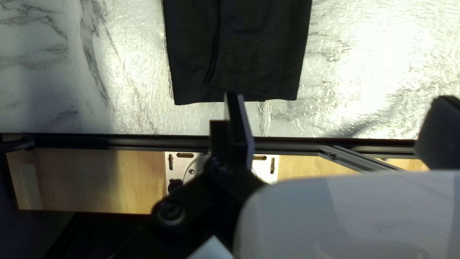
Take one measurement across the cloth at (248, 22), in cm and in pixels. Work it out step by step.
Physical size: about 19.9 cm
Edge pixels: (164, 22), (308, 22)
Size in pixels = 308 - 164 = 144 px
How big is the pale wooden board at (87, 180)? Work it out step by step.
Physical size: about 28.1 cm
Edge pixels: (12, 178), (164, 183)
Size in pixels = sqrt((164 - 12)^2 + (183 - 178)^2) = 152 px
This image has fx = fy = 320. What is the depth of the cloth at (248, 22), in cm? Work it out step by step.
Depth = focal length * physical size / size in pixels = 320 * 19.9 / 144 = 44.2 cm
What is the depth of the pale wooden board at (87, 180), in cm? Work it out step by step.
Depth = focal length * physical size / size in pixels = 320 * 28.1 / 152 = 59.2 cm
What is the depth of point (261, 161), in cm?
52.7
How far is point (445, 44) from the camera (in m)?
0.442
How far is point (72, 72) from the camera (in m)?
0.501
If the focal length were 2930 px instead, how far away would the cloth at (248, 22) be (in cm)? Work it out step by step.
Depth = focal length * physical size / size in pixels = 2930 * 19.9 / 144 = 404.9 cm
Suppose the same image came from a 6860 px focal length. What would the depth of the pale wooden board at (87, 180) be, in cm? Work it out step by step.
Depth = focal length * physical size / size in pixels = 6860 * 28.1 / 152 = 1268.2 cm
